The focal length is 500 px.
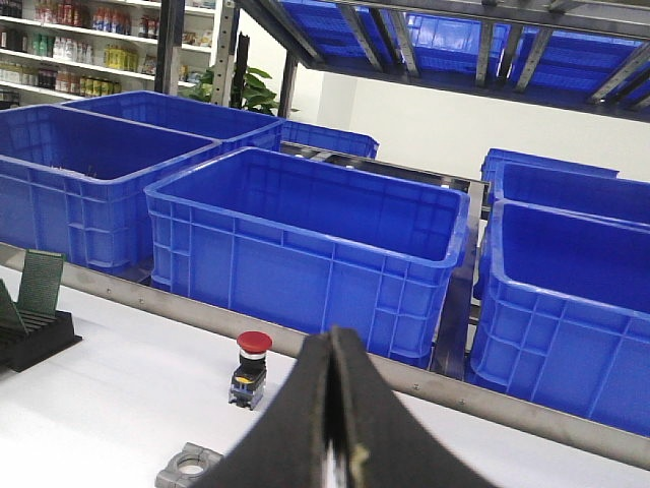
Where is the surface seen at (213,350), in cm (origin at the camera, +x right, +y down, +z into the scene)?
(-14.2, 15.5, 65.9)

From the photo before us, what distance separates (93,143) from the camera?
105.3 cm

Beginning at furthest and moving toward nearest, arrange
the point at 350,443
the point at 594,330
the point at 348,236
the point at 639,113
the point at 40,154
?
1. the point at 639,113
2. the point at 40,154
3. the point at 348,236
4. the point at 594,330
5. the point at 350,443

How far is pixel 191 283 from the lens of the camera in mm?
713

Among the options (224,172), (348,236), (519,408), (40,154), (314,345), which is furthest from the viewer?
(40,154)

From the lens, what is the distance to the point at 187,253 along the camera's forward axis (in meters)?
0.693

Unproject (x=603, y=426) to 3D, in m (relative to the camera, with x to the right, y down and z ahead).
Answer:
(0.323, 0.222, 0.578)

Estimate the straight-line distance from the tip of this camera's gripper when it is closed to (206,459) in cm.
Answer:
39.9

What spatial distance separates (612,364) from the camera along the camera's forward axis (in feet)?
1.827

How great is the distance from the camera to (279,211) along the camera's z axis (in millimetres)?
966

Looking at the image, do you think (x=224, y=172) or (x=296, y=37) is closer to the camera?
(x=224, y=172)

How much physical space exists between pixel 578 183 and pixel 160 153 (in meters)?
0.876

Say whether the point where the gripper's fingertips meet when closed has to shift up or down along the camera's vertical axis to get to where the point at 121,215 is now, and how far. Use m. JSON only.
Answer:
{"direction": "up", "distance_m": 0.057}

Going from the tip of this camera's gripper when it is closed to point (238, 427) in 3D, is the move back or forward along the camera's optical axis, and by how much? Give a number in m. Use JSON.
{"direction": "forward", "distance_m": 0.408}

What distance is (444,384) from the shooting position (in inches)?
24.63

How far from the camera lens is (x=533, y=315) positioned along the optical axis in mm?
568

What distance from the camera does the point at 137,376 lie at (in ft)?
1.898

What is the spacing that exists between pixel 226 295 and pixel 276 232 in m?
0.132

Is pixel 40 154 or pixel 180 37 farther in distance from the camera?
pixel 180 37

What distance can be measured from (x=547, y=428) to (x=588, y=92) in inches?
78.25

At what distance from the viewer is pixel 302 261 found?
2.107 feet

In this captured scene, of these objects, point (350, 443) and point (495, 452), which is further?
point (495, 452)

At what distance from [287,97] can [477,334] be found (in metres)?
2.049

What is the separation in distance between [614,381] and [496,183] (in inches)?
18.68

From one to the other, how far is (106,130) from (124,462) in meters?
0.758

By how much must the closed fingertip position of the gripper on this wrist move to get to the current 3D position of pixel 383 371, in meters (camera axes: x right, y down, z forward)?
(0.076, 0.148, 0.532)

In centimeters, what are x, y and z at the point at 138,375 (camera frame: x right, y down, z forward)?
(-21.2, 16.5, 58.1)
